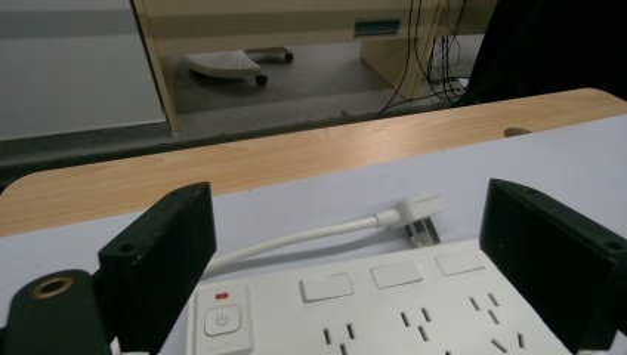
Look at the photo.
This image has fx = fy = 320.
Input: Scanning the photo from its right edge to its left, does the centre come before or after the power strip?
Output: after
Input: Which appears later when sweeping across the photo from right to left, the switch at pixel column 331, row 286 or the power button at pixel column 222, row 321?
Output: the power button
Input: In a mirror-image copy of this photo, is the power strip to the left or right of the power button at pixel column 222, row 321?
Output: left
